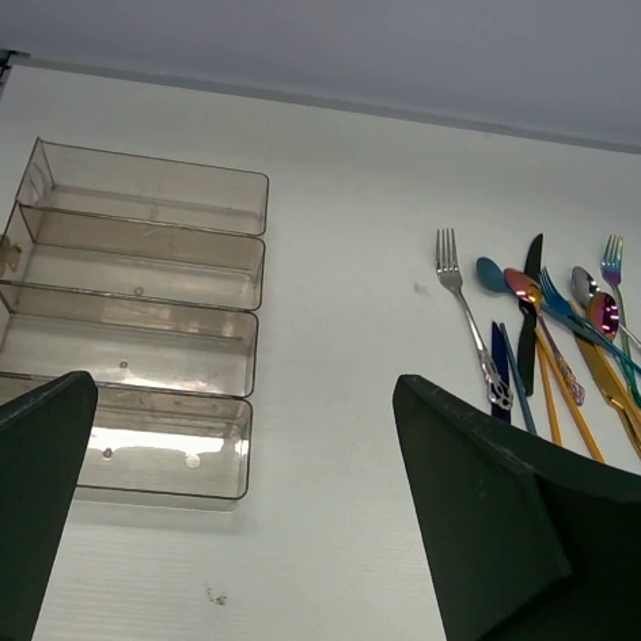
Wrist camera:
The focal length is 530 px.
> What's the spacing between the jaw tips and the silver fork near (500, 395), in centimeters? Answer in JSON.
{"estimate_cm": 43.2}
